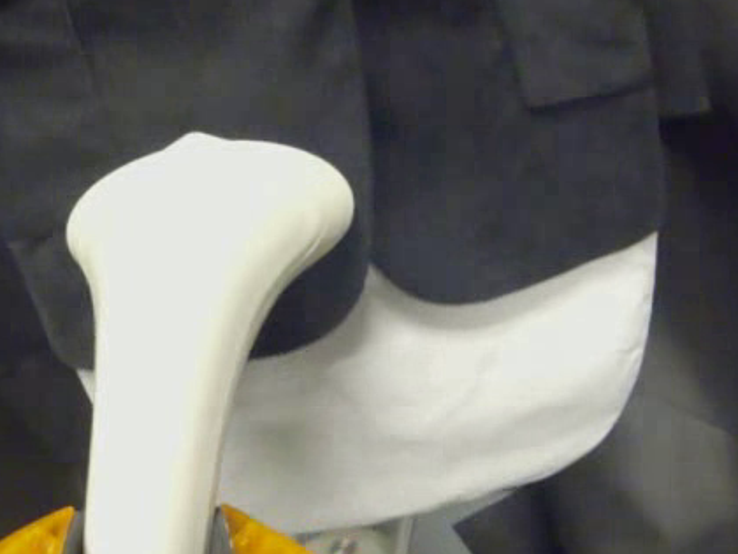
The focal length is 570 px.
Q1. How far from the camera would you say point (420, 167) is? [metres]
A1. 0.250 m

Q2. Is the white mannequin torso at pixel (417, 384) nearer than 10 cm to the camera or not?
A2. no

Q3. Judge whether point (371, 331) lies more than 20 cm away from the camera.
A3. yes

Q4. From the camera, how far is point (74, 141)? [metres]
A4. 0.199 m

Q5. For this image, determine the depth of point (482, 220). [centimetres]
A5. 26.6 cm

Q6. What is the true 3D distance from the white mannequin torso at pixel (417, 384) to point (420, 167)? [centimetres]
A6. 13.7 cm

